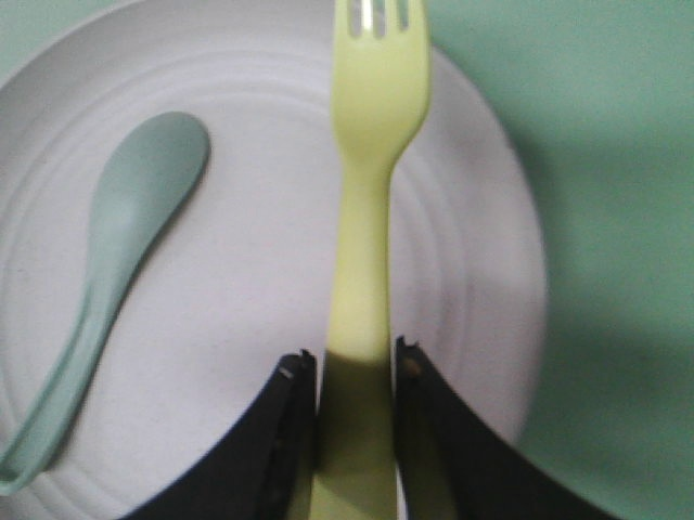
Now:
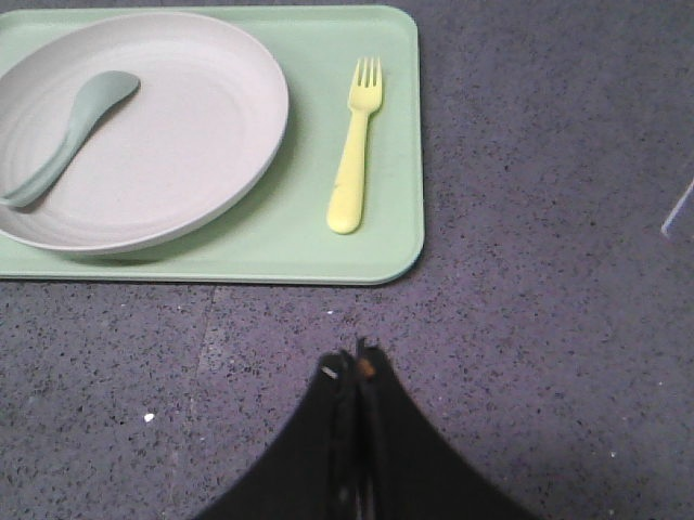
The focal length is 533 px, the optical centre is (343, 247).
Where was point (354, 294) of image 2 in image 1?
out of view
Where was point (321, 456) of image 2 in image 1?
on the gripper
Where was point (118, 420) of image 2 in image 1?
out of view
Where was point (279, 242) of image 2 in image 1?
out of view
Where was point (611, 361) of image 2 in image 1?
out of view
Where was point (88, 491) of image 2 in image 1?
out of view
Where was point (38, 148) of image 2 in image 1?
[42, 310]
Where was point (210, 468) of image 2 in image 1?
out of view
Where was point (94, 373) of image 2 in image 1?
out of view
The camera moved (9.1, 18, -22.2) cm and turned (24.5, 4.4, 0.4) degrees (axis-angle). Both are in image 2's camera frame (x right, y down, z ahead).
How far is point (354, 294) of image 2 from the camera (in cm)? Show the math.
Same point in image 1: out of view, so can't triangulate
Depth ≈ 32.2 cm
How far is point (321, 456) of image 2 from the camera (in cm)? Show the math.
Same point in image 1: it moves with the camera, so can't triangulate
Depth ≈ 7.5 cm
